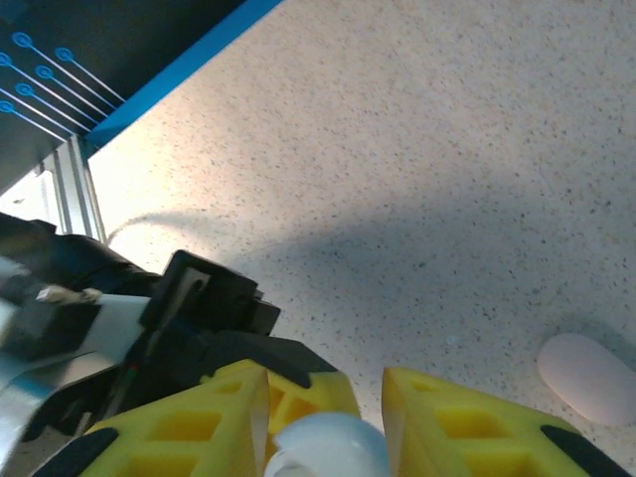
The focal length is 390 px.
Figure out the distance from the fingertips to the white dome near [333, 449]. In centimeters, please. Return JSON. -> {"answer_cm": 3.1}
